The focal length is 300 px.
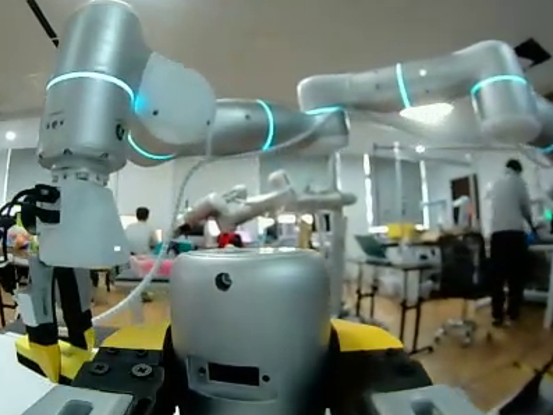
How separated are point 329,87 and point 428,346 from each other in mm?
2200

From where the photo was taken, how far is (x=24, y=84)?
89.70 inches

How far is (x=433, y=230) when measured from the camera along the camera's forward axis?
4045mm

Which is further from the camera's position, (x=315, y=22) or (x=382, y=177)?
(x=382, y=177)

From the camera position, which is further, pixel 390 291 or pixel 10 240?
pixel 390 291

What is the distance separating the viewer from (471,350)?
1713 mm

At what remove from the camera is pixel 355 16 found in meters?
2.005

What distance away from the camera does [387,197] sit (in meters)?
4.770

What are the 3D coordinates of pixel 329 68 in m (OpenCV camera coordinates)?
(0.586, -1.478, 2.890)

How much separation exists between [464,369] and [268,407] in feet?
7.037

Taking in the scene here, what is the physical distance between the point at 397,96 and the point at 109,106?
19.92 inches

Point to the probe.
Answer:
(251, 326)

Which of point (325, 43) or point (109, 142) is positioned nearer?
point (109, 142)

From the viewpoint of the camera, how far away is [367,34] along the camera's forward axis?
2248 mm

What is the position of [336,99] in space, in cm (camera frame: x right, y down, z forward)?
(12.8, -22.5, 58.2)

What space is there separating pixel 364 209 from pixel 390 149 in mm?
1170

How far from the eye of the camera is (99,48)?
0.214 metres

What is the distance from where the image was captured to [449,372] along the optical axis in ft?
4.852
